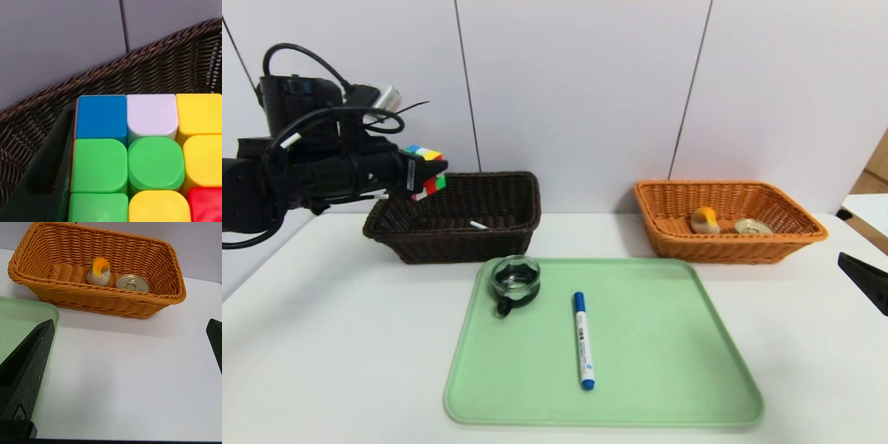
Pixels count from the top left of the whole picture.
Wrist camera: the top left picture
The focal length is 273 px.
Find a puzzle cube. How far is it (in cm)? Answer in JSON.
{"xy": [157, 172], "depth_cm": 8.3}
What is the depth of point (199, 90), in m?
0.351
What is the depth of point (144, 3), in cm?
24.5
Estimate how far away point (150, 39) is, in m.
0.282
